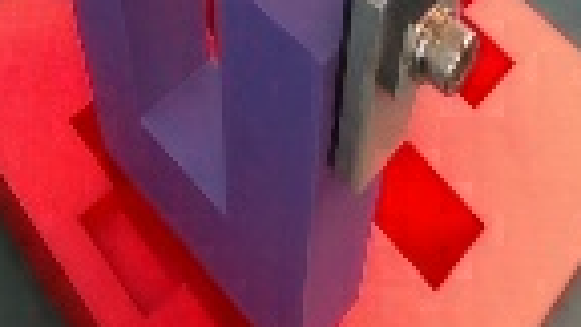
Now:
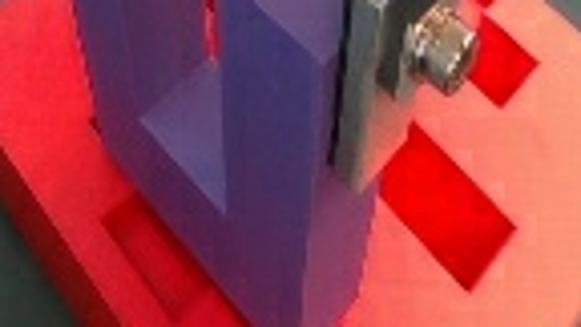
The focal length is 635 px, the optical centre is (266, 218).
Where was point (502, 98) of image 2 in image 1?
[477, 98]
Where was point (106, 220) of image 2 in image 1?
[83, 217]
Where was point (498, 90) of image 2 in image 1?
[473, 90]
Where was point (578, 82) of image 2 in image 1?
[553, 83]
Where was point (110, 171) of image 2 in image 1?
[89, 170]
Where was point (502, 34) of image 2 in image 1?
[479, 34]
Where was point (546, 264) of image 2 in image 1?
[514, 263]
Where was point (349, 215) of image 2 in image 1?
moved
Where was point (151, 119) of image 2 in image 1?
moved
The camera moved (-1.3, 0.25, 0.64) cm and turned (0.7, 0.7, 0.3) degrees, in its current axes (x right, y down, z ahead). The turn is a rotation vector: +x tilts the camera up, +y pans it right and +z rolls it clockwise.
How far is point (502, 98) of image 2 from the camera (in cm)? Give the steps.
Same point in image 1: (477, 98)
Lens distortion: small, but non-square pixels can throw off triangulation
Depth by eye ≈ 31.1 cm
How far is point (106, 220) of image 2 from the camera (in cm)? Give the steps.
Same point in image 1: (83, 217)
Lens distortion: small
Corrected for the turn = (83, 217) rotated by (-0.7, -0.7, -0.3) degrees = (75, 226)
Disparity in x = 75 - 106 = -31 px
Pixels from centre = 75 - 266 = -191 px
Depth = (focal length · move right - pixels from centre · move ahead) / disparity = (635 · (-1.3) - (-191) · 0.64) / (-31) = (-825.5 - (-122.24)) / (-31) = -703.26 / (-31) = 22.7 cm
